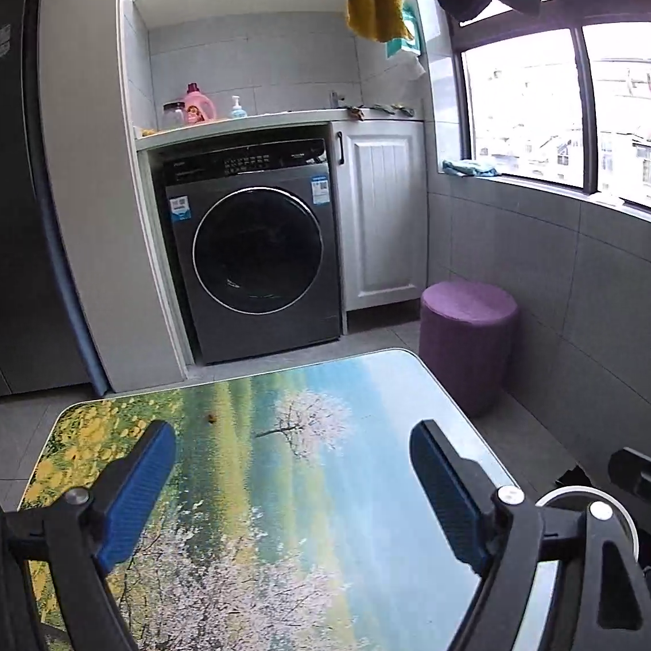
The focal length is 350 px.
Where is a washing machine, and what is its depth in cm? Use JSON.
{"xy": [252, 211], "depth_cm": 119.0}
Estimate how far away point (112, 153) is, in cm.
94.0
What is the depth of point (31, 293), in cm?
108.0
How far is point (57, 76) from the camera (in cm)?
75.8
